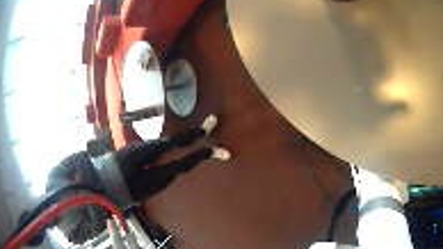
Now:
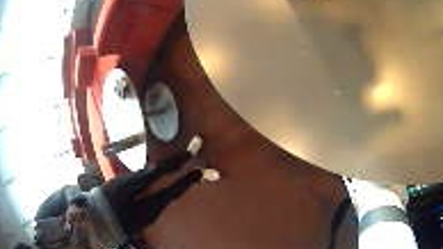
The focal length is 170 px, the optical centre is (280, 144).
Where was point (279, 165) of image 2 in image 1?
[289, 153]
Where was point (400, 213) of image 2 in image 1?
[399, 206]
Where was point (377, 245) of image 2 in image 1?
[376, 229]
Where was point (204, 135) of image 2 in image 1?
[220, 116]
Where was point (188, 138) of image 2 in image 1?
[203, 116]
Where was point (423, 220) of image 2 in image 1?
[417, 223]
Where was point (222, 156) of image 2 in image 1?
[235, 138]
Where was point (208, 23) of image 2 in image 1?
[246, 8]
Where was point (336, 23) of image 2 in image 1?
[362, 25]
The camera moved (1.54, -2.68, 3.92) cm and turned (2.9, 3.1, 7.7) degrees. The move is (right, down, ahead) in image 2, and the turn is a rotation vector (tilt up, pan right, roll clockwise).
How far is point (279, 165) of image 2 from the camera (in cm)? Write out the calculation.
Same point in image 1: (289, 153)
Lens distortion: small
Without the rotation = (289, 153) rotated by (-2.9, -3.1, -7.7) degrees = (282, 161)
Parallax in y = 161 − 165 = -4 px, too small to triangulate
Depth by eye ≈ 121.4 cm
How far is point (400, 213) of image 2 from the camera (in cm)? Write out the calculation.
Same point in image 1: (399, 206)
Lens distortion: too large to triangulate
Depth by eye ≈ 24.7 cm
